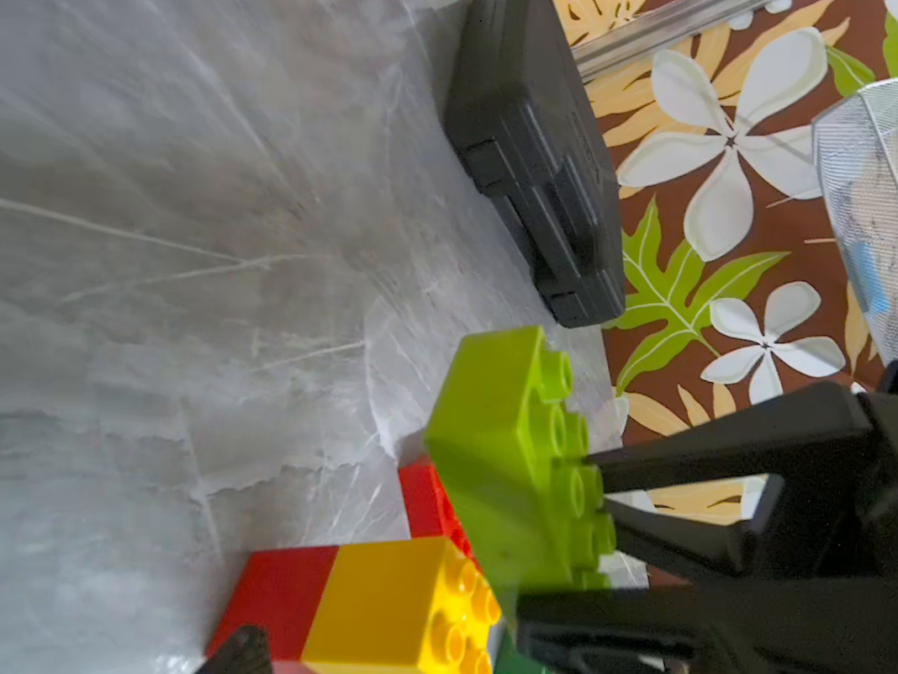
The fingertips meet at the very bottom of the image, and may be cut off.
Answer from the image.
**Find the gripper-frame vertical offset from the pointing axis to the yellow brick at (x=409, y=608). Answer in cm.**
3 cm down

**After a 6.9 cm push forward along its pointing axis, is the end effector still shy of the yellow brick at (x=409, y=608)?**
No

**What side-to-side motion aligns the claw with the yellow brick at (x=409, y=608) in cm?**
2 cm to the left

